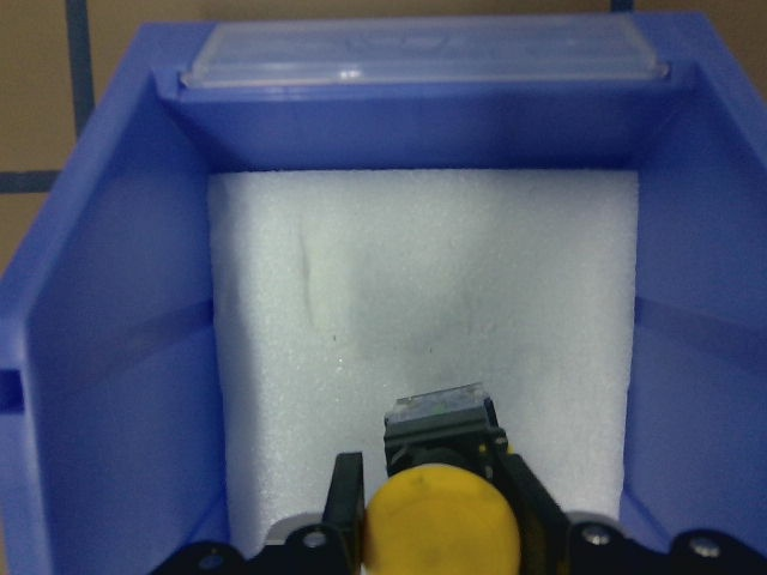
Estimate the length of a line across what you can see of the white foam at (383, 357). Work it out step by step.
True size ≈ 16.8 cm
Endpoints: (219, 365), (630, 347)
Size in the image = √((630 − 219)² + (365 − 347)²) = 411 px
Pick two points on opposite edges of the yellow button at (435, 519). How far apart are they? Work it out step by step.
True size ≈ 3.6 cm
Endpoints: (366, 519), (515, 519)
Size in the image = 515 − 366 = 149 px
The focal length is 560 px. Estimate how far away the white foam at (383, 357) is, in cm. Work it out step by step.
Distance = focal length × true size / size in the image = 560 × 16.8 / 411 = 22.9 cm
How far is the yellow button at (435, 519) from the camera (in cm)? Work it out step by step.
Distance = focal length × true size / size in the image = 560 × 3.6 / 149 = 13.5 cm
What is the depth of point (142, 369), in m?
0.175
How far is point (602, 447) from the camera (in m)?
0.230
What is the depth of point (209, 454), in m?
0.223
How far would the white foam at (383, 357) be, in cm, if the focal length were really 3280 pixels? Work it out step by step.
Distance = focal length × true size / size in the image = 3280 × 16.8 / 411 = 134.1 cm
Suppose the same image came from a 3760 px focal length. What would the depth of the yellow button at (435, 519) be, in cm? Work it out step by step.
Distance = focal length × true size / size in the image = 3760 × 3.6 / 149 = 90.8 cm
